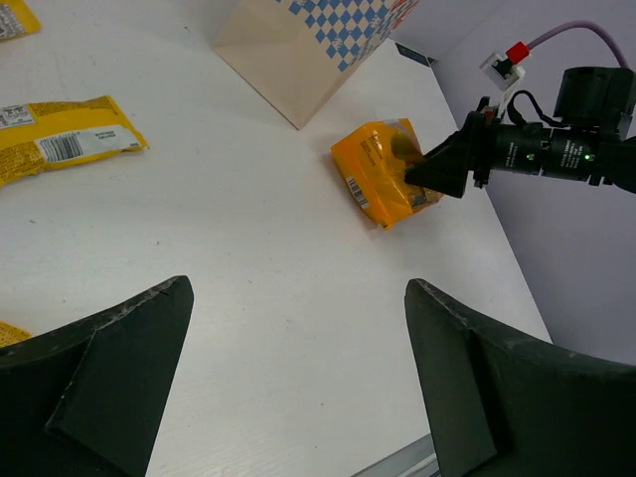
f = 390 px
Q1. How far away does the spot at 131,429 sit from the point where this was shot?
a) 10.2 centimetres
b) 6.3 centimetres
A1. a

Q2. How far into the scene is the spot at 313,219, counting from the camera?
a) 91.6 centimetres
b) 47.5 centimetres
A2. b

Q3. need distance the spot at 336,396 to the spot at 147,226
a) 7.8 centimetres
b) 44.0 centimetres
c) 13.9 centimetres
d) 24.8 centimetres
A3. d

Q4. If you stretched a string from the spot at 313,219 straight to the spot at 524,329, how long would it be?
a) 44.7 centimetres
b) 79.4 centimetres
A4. a

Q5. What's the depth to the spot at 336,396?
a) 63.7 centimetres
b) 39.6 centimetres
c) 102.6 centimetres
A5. b

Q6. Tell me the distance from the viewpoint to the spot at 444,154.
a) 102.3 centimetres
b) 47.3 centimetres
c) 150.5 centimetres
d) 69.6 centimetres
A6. b

